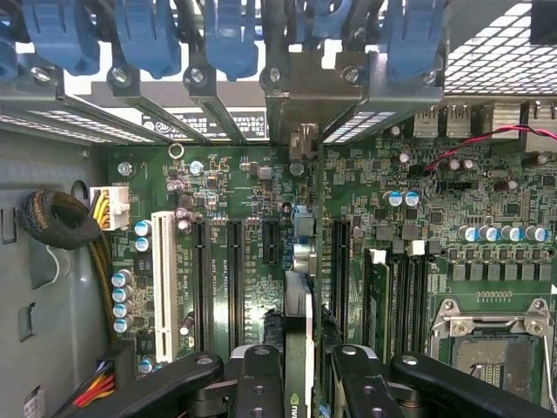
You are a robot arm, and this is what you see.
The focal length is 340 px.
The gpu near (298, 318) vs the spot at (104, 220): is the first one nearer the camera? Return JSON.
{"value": true}
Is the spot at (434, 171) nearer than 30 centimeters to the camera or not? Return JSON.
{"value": true}
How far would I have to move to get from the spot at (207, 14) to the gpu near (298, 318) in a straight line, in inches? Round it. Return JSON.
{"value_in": 4}
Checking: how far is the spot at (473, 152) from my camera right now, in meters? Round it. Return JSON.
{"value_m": 0.20}
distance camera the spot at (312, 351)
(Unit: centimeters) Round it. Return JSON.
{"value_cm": 13}
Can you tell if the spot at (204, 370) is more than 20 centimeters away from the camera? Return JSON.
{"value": false}
